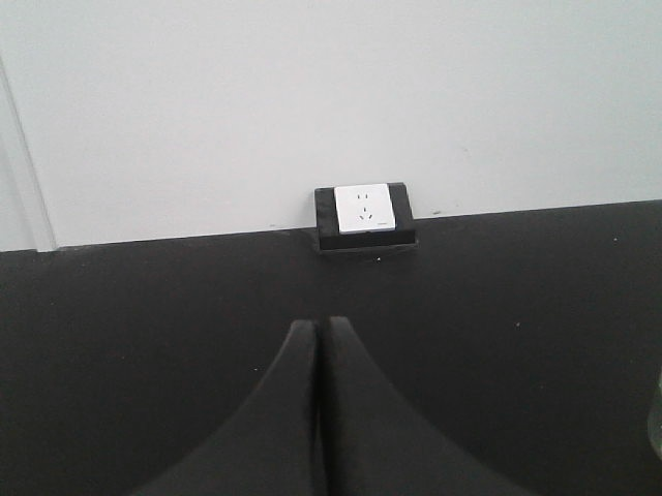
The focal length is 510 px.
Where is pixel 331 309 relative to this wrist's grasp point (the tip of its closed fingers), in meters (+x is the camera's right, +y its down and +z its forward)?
(0.016, 0.073, 0.497)

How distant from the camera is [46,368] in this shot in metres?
0.548

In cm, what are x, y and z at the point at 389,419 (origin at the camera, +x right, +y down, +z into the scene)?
(1.1, 2.9, 7.5)

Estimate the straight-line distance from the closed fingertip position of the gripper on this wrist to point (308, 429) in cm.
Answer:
4.7

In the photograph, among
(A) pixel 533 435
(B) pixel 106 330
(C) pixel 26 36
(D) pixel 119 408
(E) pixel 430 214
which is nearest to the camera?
(A) pixel 533 435

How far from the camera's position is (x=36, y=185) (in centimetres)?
78.0

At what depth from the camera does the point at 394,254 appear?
2.414 ft

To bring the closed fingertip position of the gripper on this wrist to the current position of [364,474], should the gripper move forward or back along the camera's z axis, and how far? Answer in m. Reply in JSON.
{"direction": "back", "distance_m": 0.060}

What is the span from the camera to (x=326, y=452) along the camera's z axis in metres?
0.108

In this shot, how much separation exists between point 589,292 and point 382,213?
0.292 meters

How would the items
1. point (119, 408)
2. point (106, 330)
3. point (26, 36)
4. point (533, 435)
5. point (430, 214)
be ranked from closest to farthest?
point (533, 435) < point (119, 408) < point (106, 330) < point (26, 36) < point (430, 214)

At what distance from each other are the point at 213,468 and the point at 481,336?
53.3cm

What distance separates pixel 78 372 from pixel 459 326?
0.415m

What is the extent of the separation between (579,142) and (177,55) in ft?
2.055

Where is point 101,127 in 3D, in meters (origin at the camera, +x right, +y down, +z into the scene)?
(-0.318, -0.143, 0.753)

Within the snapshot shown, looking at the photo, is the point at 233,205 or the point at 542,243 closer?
the point at 542,243

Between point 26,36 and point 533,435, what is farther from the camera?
point 26,36

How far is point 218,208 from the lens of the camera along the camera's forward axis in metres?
0.820

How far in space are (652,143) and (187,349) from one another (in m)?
0.773

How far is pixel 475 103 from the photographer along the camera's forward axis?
77.3 cm

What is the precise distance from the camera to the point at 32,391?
518 millimetres

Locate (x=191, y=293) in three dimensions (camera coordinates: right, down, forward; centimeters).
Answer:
(-16.6, 9.1, 67.0)

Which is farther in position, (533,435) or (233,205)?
(233,205)

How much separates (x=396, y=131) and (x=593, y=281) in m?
0.342

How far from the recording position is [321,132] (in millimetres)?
778

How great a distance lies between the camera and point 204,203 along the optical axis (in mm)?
814

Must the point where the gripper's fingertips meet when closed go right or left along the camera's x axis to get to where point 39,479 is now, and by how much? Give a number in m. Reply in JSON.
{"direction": "left", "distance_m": 0.228}
